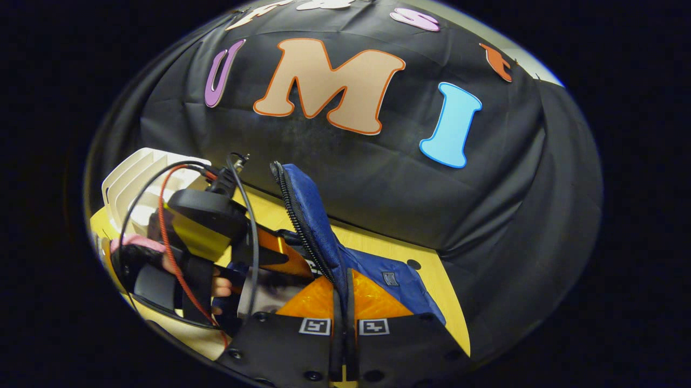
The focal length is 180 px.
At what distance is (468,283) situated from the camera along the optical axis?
57.8cm

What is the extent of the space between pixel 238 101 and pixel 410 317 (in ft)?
2.096

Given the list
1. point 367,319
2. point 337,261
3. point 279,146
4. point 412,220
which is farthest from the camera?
point 412,220

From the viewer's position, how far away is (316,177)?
48.7 cm

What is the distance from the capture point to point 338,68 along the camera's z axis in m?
0.319

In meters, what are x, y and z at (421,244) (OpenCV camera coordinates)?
(0.276, 0.192, 0.573)

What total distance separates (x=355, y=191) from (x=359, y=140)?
0.162 metres

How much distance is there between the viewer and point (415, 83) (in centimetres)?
34.6

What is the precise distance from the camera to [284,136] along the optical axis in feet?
1.419

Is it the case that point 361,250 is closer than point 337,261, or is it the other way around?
point 337,261

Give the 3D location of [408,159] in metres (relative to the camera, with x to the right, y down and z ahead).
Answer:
(0.173, -0.124, 0.444)

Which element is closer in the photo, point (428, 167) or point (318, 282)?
point (318, 282)

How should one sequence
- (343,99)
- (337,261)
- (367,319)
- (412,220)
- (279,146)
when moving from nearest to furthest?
(367,319)
(337,261)
(343,99)
(279,146)
(412,220)

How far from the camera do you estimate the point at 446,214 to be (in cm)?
51.3

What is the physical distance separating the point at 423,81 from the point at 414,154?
0.257m

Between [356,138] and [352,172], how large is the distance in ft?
0.350

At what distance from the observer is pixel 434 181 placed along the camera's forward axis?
468 mm

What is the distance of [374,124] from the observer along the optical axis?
15.89 inches

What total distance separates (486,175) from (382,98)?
44.9 centimetres

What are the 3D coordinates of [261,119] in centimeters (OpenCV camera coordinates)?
(-24.8, -26.2, 41.0)

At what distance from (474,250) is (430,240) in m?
0.234

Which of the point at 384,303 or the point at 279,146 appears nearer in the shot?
the point at 384,303

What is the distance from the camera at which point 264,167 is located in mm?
488
